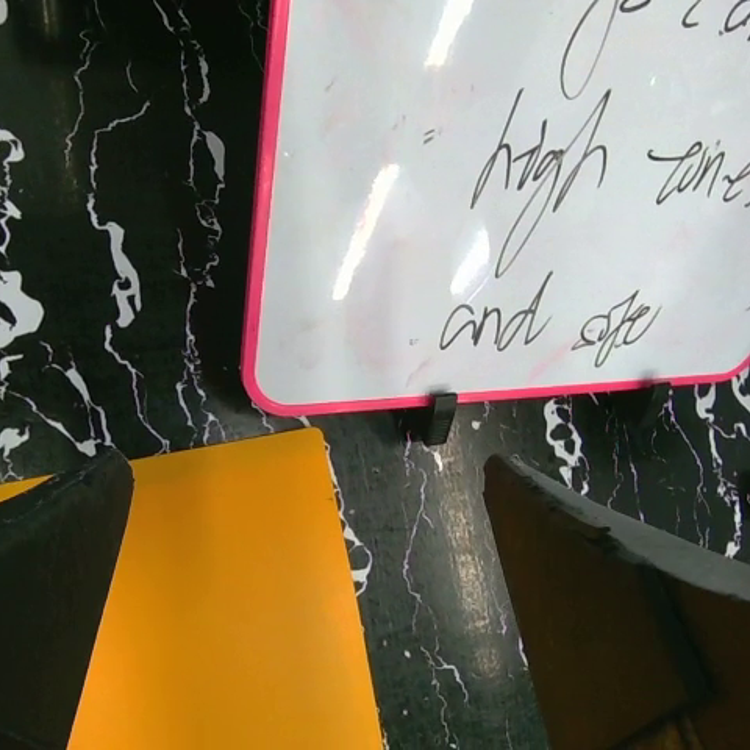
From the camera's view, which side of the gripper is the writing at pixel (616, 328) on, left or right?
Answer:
right
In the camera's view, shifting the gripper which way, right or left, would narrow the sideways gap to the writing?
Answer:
right
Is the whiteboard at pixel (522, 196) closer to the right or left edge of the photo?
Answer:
right
